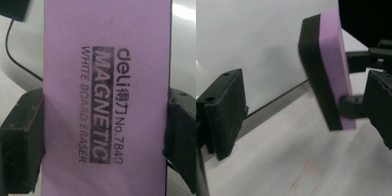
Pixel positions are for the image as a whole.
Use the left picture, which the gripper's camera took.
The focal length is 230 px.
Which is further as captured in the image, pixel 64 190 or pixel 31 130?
pixel 64 190

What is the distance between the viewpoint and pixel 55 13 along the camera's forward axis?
3.16 inches

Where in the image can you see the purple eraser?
[108,83]

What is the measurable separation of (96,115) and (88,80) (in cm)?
1.3

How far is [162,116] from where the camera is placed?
3.28 inches

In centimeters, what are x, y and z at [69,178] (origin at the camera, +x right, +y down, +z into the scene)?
(-1.1, 3.1, 8.8)

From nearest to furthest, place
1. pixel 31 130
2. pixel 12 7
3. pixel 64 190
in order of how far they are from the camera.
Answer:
pixel 31 130 < pixel 64 190 < pixel 12 7

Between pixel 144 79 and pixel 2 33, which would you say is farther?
pixel 2 33

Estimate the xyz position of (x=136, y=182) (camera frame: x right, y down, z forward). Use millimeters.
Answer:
(14, 31, 86)

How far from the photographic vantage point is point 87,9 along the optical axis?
0.260 feet

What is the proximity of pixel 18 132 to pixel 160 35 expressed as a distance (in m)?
0.055

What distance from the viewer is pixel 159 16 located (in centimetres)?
7.8

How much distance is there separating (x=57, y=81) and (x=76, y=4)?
2.8 centimetres

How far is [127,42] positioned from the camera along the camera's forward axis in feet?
0.260

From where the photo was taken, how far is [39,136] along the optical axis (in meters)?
0.081

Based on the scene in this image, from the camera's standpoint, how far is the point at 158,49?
79 mm

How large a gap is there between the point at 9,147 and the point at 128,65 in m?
0.047

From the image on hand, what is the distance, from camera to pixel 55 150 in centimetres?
8.8
